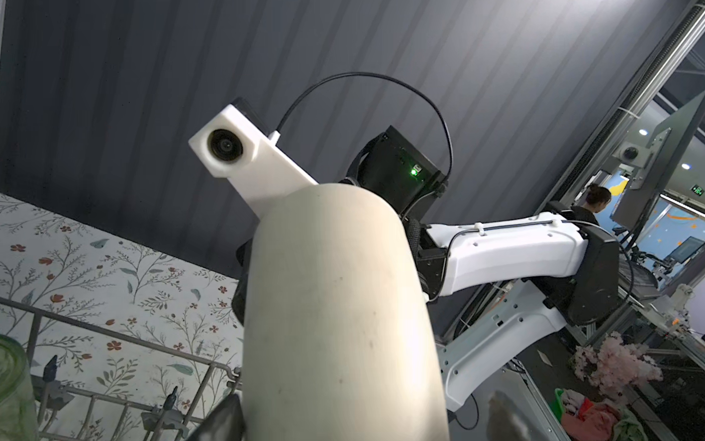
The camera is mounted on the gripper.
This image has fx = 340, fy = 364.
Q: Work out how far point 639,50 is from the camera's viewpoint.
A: Estimated at 607mm.
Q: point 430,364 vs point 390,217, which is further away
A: Point 390,217, I'd say.
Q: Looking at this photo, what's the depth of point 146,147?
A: Its depth is about 609mm.
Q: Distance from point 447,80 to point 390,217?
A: It's about 555mm.
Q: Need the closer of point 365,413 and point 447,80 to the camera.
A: Point 365,413 is in front.
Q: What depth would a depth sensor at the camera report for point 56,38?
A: That's 531mm.
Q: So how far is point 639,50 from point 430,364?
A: 799mm
